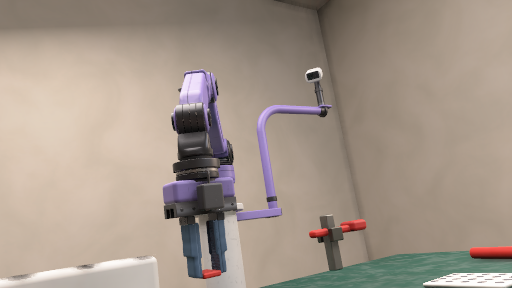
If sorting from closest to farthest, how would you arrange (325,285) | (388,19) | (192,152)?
(192,152), (325,285), (388,19)

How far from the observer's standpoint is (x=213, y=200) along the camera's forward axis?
1.732 ft

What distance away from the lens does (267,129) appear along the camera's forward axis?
2517mm

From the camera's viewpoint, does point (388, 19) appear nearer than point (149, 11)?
No

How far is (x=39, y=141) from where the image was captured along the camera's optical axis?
1.800m

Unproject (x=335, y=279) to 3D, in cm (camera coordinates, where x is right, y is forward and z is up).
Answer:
(20.8, 101.1, -35.5)

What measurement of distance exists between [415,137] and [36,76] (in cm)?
211.3

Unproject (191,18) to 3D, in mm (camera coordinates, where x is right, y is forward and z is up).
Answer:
(-409, 2444, 795)

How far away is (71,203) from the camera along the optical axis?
1.799m

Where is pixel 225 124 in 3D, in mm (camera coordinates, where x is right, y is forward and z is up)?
(-186, 2359, 119)

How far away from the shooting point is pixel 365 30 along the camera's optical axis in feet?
8.799

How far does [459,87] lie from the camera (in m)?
2.122

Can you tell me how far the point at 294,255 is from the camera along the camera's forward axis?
236.0 centimetres

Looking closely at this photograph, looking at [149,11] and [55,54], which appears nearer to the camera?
[55,54]

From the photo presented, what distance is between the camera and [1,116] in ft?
5.734

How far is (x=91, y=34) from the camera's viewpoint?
6.803ft

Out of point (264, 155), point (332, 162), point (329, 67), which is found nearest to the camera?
point (264, 155)

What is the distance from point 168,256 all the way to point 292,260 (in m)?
0.778

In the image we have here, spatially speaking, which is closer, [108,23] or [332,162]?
[108,23]

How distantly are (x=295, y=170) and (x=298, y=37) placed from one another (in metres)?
1.046

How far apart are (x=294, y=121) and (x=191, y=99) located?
2085mm

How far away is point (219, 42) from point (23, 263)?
5.371 ft

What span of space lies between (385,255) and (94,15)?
7.535ft
